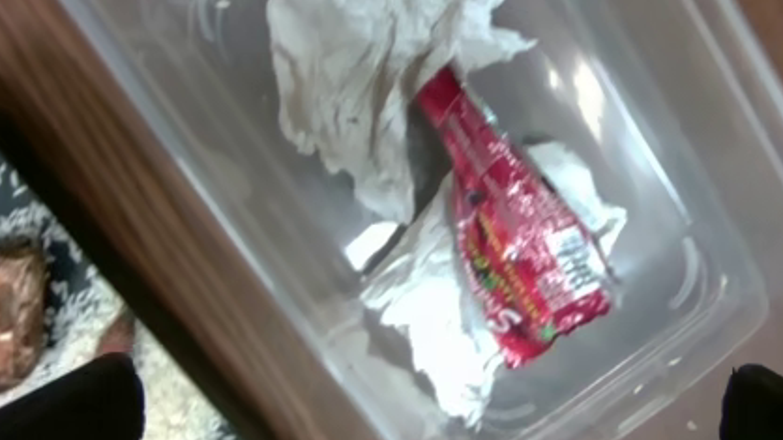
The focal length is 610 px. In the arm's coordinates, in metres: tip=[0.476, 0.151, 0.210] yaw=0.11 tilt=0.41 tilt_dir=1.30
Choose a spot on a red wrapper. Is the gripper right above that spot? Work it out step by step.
Red wrapper: at (517, 231)
Where the gripper would land: (364, 208)
Error right in the picture ≈ 0.067 m
Error up in the picture ≈ -0.005 m
Picture right, in the arm's axes = (cos(yaw), sin(yaw)) = (cos(0.11), sin(0.11)) = (0.994, 0.110)
Picture up, in the arm's axes = (-sin(yaw), cos(yaw)) = (-0.110, 0.994)
Move = error right * picture right + error up * picture up = 0.067 * (0.994, 0.110) + (-0.005) * (-0.110, 0.994) = (0.067, 0.002) m
New position = tip + move = (0.476, 0.151) + (0.067, 0.002) = (0.543, 0.153) m
Length of the move = sqrt(0.067^2 + 0.002^2) = 0.067 m
Lined up (within 0.02 m)? 0.067 >= 0.02, so no
